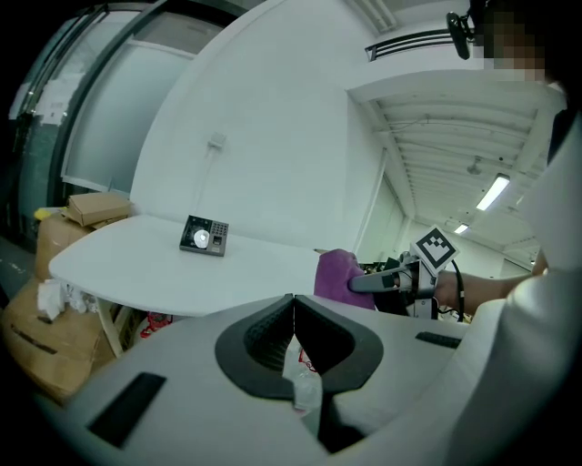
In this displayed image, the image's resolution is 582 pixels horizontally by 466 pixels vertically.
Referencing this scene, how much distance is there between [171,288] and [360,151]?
1.956 m

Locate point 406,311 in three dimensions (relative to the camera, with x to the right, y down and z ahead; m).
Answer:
(0.207, 0.145, 0.187)

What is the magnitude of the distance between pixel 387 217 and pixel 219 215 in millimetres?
3650

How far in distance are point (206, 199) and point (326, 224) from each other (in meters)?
1.097

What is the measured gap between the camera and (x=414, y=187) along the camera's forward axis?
2.798m

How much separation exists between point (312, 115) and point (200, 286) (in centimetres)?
132.2

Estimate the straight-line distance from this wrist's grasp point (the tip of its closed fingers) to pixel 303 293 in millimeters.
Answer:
333

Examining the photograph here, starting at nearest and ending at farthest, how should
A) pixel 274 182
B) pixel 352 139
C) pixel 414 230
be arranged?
1. pixel 274 182
2. pixel 352 139
3. pixel 414 230

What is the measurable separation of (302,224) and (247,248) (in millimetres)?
640

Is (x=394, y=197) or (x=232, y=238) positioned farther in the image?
(x=394, y=197)

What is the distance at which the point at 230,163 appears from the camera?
72.6cm

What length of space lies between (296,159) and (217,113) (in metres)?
0.620

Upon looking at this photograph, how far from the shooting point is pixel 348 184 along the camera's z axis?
1.454 meters

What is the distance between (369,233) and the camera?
8.456 ft

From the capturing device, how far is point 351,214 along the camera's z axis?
1666 millimetres

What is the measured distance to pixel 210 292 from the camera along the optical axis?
0.275 meters

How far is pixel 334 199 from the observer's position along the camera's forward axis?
4.479ft

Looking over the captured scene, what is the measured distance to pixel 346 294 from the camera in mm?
230

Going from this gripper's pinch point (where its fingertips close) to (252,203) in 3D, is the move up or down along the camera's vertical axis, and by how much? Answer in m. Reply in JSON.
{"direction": "up", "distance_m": 0.247}

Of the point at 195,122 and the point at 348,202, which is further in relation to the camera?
the point at 348,202

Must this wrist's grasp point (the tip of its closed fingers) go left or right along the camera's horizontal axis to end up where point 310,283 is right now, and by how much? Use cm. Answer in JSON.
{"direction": "right", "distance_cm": 5.9}

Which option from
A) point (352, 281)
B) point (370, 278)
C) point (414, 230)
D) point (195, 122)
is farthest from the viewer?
point (414, 230)

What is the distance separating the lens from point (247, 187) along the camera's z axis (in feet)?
2.731

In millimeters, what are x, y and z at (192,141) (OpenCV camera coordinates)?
(-546, -496, 566)

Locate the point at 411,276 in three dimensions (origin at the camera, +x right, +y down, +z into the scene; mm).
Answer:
(191, 71, 175)

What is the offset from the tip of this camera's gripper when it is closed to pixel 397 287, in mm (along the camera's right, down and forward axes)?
(160, 34, 70)

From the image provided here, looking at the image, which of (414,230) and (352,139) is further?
(414,230)
